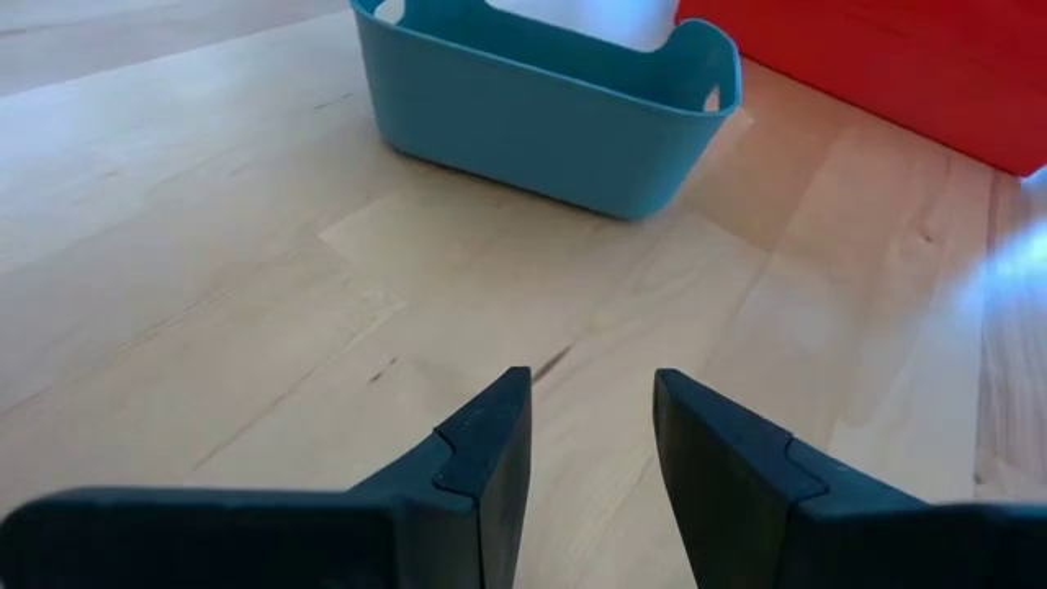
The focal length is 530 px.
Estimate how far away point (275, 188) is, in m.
0.208
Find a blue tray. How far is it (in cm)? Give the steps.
Position in the image: (561, 113)
Edges: (371, 92), (720, 125)
Size in the image = sqrt((720 - 371)^2 + (125 - 92)^2) = 351 px
Real size ≈ 13.7 cm
Depth = focal length * real size / size in the image = 530 * 13.7 / 351 = 20.7 cm
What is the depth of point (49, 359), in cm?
14.7
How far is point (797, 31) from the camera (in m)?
0.362
